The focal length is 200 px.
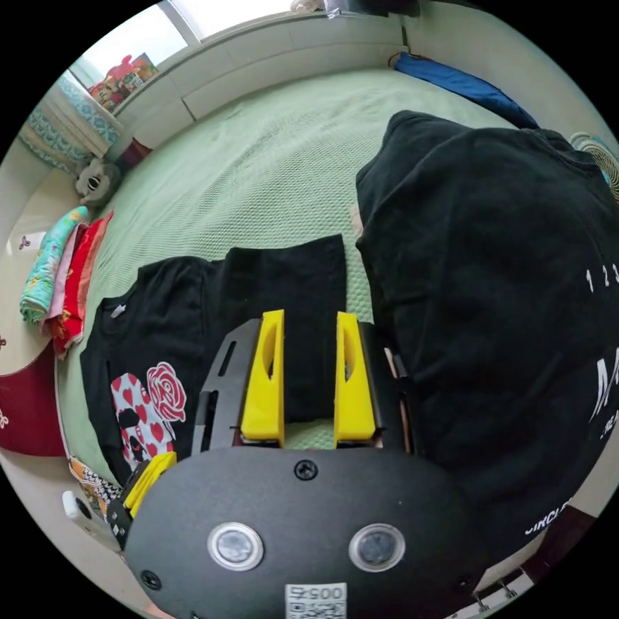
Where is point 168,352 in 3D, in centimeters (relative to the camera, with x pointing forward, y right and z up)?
(26.3, -22.5, -6.4)

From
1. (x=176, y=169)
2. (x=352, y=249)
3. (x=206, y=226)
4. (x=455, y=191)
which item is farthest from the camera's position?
(x=176, y=169)

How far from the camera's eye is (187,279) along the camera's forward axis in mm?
284

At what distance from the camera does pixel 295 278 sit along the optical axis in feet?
0.78

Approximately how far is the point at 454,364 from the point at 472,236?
0.209 ft

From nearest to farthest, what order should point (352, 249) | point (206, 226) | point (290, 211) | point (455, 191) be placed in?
1. point (455, 191)
2. point (352, 249)
3. point (290, 211)
4. point (206, 226)

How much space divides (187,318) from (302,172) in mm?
303

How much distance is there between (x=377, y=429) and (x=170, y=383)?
318 mm

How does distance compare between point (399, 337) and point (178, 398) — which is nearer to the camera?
point (399, 337)

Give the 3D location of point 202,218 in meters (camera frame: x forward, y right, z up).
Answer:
(0.331, -0.208, 0.179)

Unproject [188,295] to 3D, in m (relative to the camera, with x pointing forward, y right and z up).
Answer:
(0.278, -0.191, 0.025)

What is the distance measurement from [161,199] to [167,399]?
1.809 feet

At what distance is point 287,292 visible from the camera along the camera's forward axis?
0.24 meters

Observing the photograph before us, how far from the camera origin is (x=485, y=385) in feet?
0.21

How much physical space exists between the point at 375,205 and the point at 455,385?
0.12m

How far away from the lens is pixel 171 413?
241mm

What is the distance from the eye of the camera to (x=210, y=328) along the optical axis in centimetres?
25.3

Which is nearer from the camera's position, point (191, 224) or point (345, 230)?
point (345, 230)

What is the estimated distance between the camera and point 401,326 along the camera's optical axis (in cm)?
10.6

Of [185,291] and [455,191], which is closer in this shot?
[455,191]

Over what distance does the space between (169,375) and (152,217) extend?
44.9cm

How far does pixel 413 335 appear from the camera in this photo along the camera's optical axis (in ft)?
0.32

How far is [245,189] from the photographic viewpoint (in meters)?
0.32
